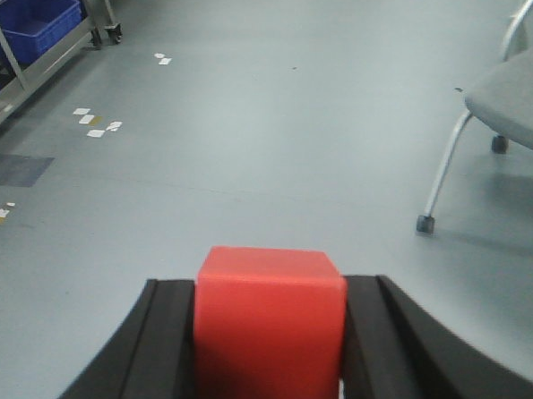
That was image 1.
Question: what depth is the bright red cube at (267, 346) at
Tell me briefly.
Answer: 0.10 meters.

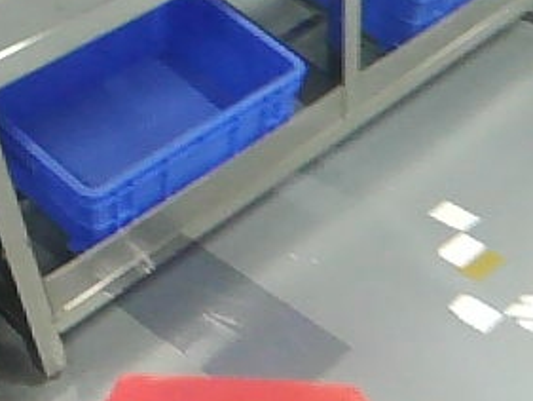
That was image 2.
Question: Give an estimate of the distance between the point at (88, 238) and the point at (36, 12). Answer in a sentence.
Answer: I get 0.38 meters.

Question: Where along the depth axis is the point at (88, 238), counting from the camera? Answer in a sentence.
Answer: The depth is 1.41 meters.

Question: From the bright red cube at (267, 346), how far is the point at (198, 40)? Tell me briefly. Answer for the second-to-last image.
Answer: Just about 2.49 meters.

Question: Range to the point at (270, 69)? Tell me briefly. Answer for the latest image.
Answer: Roughly 1.55 meters.

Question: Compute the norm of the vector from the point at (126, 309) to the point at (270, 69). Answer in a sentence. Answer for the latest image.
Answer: I'd say 0.45 meters.

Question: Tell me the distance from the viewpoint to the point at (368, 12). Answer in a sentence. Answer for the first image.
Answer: It's roughly 2.38 meters from the lens.

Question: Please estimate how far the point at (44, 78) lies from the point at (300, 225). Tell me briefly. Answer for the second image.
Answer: Best guess: 0.52 meters.

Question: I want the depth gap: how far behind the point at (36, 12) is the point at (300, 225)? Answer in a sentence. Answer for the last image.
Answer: The gap is 0.43 meters.

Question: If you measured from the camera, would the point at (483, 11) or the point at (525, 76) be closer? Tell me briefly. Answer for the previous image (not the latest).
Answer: Closer: the point at (525, 76)

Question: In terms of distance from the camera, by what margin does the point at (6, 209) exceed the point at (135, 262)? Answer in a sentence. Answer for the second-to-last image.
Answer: The point at (6, 209) is farther by 0.23 meters.

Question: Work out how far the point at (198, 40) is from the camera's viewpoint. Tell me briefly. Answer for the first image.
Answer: About 2.39 meters from the camera.

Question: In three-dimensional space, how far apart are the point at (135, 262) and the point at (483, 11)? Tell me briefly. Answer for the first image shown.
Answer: About 2.07 meters, straight-line.

